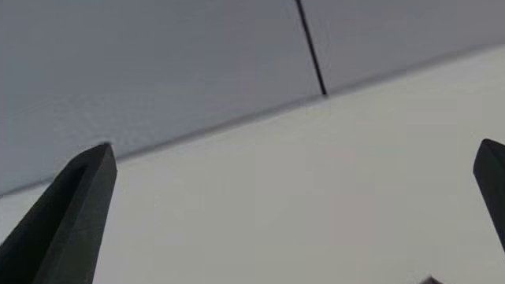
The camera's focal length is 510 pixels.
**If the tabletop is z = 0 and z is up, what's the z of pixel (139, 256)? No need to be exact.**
0 centimetres

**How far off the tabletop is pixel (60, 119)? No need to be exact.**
9 centimetres

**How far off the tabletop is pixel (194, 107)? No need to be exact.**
5 centimetres

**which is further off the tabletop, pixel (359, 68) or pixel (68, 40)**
pixel (68, 40)

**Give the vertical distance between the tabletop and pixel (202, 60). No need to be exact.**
11 centimetres

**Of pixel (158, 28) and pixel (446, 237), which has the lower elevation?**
pixel (446, 237)

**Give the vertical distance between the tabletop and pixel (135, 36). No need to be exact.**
16 centimetres

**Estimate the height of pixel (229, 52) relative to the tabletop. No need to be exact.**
11 centimetres

